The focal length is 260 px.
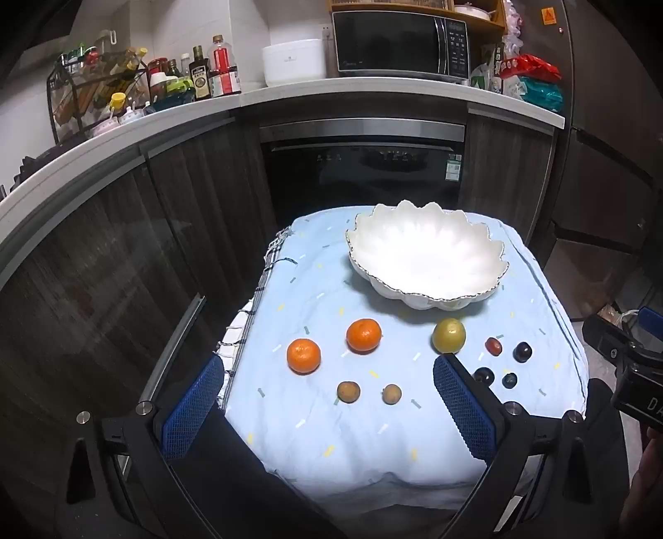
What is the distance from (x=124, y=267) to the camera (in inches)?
11.96

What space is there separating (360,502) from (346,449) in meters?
0.069

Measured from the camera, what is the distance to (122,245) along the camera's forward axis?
0.294m

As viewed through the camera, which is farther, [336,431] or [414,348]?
[414,348]

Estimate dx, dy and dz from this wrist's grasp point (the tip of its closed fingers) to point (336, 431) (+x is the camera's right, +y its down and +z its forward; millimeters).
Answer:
(7, 132, 123)

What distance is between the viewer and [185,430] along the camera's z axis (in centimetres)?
6.7

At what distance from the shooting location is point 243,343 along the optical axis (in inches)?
13.82

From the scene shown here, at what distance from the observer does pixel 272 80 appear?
67.9 cm

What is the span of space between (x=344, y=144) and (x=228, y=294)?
51.1 centimetres

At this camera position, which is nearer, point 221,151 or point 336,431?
point 336,431

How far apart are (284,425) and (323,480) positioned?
0.080 meters

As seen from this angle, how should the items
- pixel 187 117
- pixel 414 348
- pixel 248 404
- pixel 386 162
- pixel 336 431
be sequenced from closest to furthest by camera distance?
pixel 336 431 → pixel 248 404 → pixel 414 348 → pixel 187 117 → pixel 386 162

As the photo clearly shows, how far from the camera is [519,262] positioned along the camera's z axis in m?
0.428

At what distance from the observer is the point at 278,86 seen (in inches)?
19.57

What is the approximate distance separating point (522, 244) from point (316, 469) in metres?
0.593

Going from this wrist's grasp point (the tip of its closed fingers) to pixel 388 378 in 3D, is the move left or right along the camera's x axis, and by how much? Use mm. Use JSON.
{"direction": "right", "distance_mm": 73}

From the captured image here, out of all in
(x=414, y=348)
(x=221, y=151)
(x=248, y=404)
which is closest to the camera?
(x=248, y=404)

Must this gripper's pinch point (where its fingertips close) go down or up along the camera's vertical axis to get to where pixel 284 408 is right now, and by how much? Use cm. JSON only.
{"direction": "down", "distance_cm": 11.5}

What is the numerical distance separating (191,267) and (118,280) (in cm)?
19.5

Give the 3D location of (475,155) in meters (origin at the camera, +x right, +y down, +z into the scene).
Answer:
(0.409, -0.359, 0.566)

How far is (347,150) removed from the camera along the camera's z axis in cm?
63.3

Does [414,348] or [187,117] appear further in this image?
[187,117]

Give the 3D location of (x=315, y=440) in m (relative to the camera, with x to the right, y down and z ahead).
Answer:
(-0.016, 0.176, 0.246)

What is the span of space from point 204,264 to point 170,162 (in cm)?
24.5

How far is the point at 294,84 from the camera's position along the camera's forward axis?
19.27 inches

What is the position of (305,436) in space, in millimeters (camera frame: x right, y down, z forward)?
(-28, 173, 250)

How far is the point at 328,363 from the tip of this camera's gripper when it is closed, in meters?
0.203
